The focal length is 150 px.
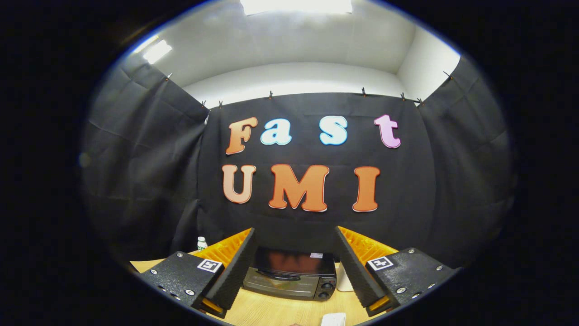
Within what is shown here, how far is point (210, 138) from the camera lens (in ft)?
3.410

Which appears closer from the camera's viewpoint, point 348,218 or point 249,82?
point 348,218

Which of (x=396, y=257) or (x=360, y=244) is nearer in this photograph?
(x=396, y=257)

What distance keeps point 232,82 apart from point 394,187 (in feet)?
9.250

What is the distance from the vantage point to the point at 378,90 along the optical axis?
167.8 cm

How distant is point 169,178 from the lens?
2.365 ft

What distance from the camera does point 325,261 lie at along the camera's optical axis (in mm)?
420

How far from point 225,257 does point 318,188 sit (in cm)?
74.1

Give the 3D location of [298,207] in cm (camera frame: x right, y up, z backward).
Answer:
(2.5, -24.5, -79.7)

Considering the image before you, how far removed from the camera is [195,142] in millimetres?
987

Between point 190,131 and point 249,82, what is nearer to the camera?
point 190,131

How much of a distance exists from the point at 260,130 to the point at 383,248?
1.023 m

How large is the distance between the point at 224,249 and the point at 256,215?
0.801m

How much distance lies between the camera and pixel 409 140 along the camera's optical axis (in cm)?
76.9

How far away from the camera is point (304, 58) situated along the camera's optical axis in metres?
1.818

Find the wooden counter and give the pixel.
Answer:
(272, 313)

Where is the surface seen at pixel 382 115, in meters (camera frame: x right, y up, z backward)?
(0.637, 0.444, -0.862)

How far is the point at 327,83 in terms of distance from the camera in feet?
5.824
